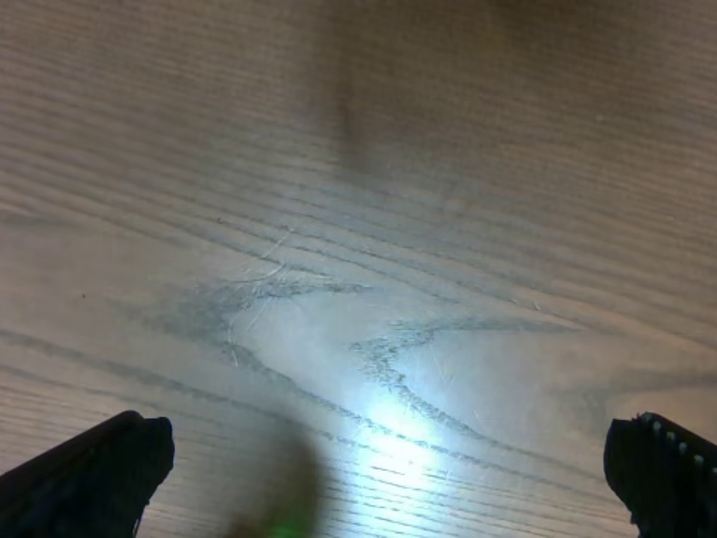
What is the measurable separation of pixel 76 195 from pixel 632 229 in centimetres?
26.1

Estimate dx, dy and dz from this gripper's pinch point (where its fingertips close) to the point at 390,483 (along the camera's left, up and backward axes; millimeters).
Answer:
(-12, -83, -168)

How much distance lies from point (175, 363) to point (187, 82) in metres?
0.136

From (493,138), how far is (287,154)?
9.3 cm

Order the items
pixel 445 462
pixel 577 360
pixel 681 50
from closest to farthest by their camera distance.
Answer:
1. pixel 681 50
2. pixel 577 360
3. pixel 445 462

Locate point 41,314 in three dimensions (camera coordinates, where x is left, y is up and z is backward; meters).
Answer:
(0.159, -0.023, -0.252)

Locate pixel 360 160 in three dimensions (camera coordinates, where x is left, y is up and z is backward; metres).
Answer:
(-0.001, 0.049, -0.220)

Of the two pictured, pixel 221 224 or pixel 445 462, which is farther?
pixel 445 462

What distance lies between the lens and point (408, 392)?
24.8 centimetres

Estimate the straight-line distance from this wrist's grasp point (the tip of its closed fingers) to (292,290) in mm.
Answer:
150

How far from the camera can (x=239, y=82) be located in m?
0.216

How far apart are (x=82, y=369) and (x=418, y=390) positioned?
174mm

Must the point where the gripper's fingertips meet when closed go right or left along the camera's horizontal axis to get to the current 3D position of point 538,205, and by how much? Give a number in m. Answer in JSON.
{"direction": "right", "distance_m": 0.078}

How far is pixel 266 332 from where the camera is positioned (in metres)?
0.246

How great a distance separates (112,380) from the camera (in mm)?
259

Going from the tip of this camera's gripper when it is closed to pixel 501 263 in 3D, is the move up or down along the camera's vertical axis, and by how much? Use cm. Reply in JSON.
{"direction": "up", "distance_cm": 3.6}

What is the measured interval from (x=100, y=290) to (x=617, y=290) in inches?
9.95

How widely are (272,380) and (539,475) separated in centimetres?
15.2

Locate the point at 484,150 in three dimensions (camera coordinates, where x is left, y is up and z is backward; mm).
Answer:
(-57, 53, -215)

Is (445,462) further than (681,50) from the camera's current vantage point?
Yes

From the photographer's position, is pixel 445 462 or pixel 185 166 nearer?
pixel 185 166

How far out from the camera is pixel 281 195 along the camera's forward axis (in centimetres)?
22.7

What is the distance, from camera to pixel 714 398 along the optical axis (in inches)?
9.31

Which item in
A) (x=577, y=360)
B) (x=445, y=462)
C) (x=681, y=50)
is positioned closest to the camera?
(x=681, y=50)

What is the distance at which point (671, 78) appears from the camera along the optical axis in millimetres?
201

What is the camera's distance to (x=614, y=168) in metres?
0.212

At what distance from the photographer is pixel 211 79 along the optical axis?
216mm
